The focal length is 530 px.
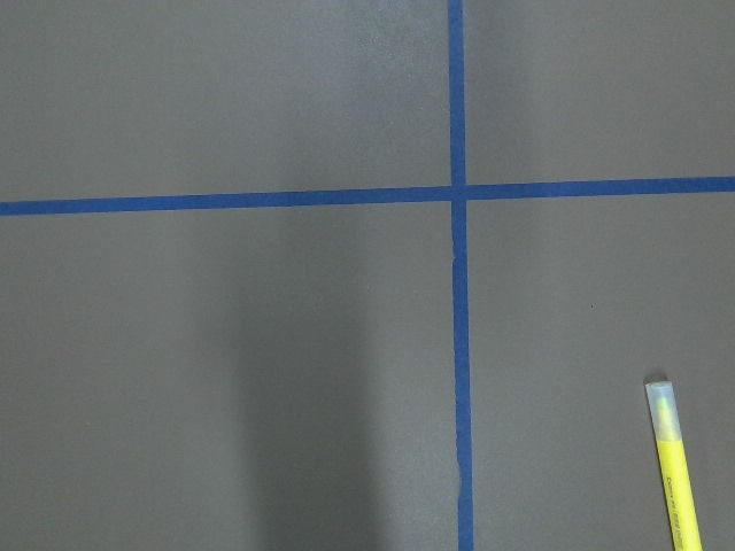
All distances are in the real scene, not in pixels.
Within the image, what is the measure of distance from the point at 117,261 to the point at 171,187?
0.217 feet

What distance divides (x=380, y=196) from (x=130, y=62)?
8.11 inches

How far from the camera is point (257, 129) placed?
37.4cm

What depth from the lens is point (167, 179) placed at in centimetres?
37.9

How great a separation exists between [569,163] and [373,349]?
183 mm

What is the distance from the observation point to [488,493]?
35.9 cm

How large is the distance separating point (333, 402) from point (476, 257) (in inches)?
5.52

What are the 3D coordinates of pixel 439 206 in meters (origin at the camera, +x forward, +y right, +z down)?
(0.363, 0.049, -0.046)

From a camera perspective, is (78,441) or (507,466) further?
(78,441)

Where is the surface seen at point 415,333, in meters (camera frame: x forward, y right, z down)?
(0.364, 0.033, 0.041)

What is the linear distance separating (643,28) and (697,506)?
1.053ft

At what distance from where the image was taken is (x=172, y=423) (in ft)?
1.237

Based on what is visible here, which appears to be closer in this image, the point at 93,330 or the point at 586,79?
the point at 586,79

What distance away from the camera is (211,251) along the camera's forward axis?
14.80 inches

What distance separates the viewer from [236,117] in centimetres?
37.5

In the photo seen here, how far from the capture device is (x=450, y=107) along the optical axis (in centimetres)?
36.3

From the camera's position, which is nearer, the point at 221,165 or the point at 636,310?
the point at 636,310

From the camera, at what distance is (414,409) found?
36.4cm

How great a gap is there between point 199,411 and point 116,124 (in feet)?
0.704

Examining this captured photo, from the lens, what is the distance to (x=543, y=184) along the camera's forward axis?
1.174ft

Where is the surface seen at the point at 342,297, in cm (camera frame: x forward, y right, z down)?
(36.8, -1.7, 1.7)
